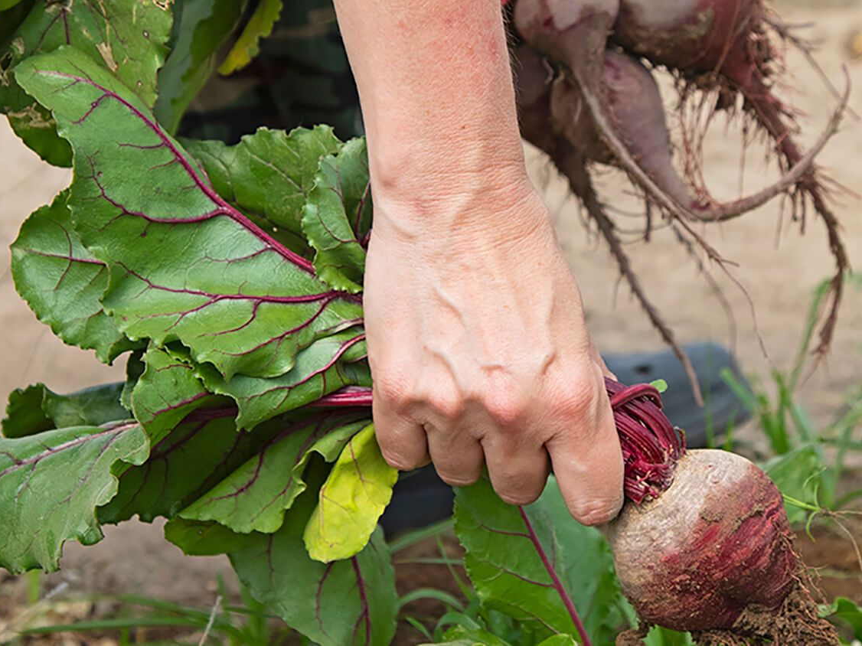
Q: How broad is the red beet root near <706, 545>?
A: 2.6 inches.
